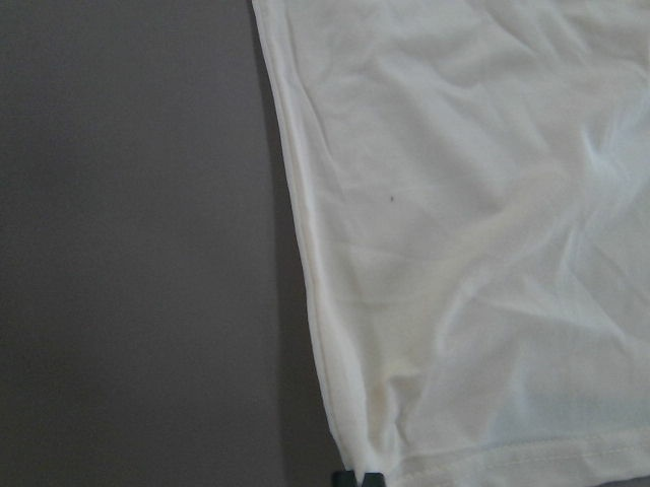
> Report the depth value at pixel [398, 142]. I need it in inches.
about 8.1 inches
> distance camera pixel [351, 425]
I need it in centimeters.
about 16.8 centimeters
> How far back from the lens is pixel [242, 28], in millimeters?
about 206 millimeters
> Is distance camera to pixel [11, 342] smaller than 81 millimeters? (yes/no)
no
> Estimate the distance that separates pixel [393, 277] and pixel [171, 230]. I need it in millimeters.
about 93 millimeters
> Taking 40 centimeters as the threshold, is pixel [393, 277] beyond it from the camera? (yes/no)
no
